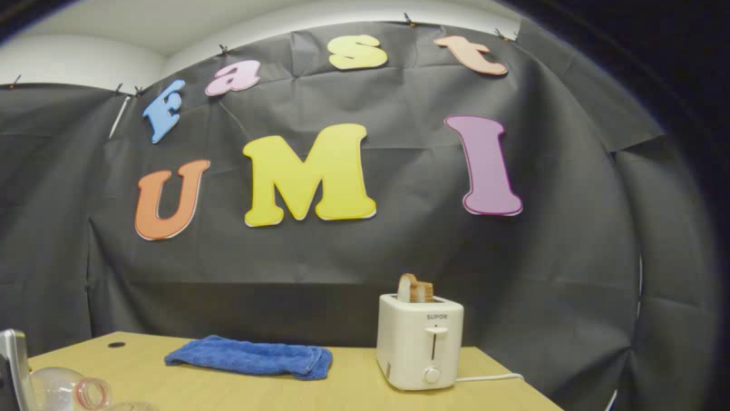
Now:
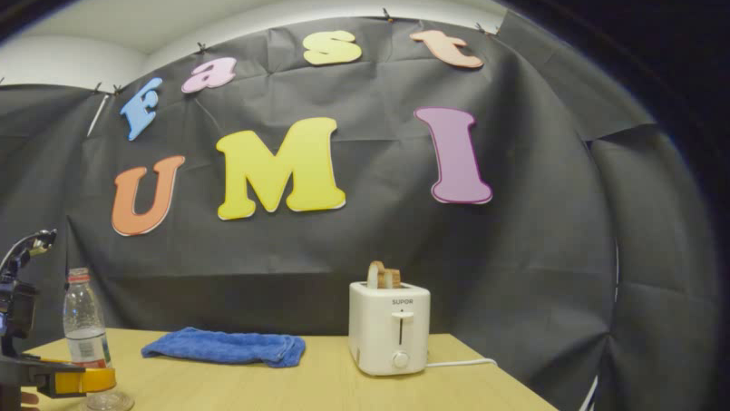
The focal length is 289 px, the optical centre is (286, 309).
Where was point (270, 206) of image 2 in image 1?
[299, 214]
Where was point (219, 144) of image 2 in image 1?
[246, 149]
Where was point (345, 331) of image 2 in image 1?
[373, 343]
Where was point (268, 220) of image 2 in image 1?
[297, 227]
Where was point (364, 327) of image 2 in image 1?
[396, 341]
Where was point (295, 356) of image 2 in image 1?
[323, 368]
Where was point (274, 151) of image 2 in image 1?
[302, 158]
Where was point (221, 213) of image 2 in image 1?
[248, 220]
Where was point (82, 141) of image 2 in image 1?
[105, 142]
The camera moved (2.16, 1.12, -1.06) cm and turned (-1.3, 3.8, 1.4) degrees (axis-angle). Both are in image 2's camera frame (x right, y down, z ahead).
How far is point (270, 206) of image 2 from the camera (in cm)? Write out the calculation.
Same point in image 1: (299, 214)
Lens distortion: too large to triangulate
Estimated depth ≈ 71.8 cm
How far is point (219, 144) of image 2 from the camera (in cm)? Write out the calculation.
Same point in image 1: (246, 149)
Lens distortion: too large to triangulate
Estimated depth ≈ 74.7 cm
